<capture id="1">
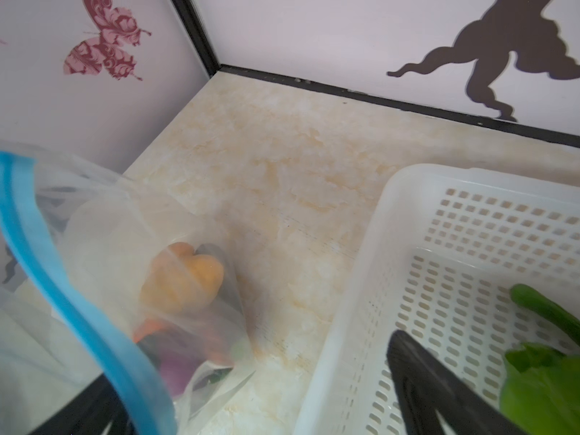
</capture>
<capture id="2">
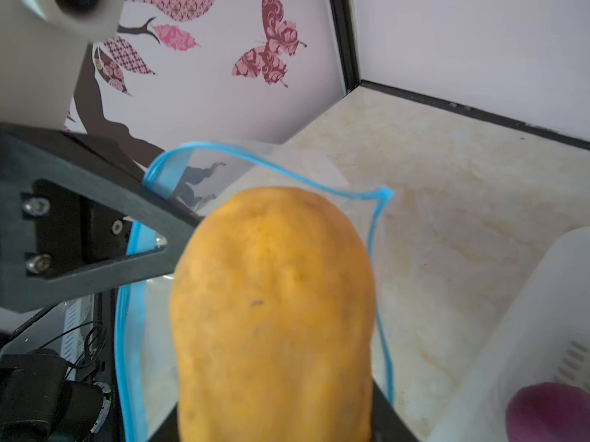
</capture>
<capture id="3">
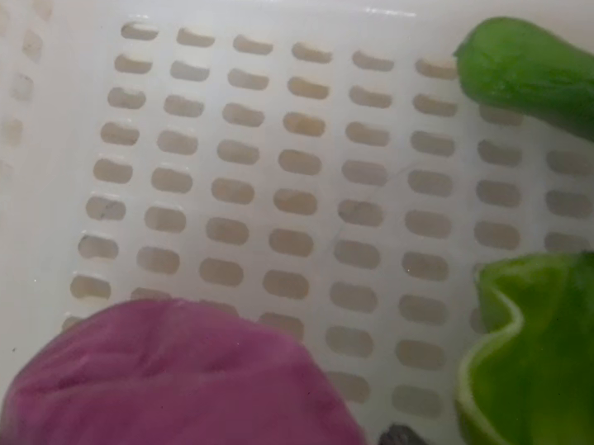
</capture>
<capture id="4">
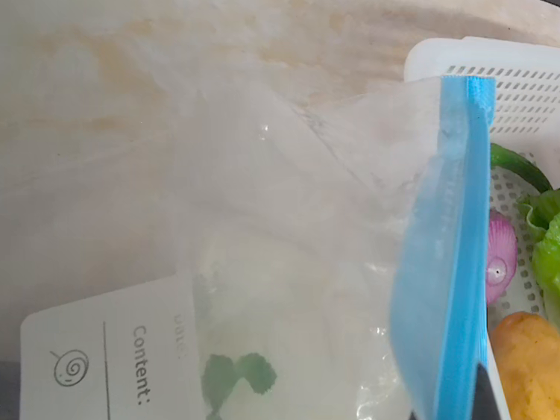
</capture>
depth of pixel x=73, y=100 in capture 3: 14.2 cm
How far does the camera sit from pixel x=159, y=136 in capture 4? 36.4 cm
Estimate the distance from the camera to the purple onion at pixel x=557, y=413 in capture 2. 18.2 cm
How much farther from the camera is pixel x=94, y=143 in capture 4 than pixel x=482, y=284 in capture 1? 7.0 cm
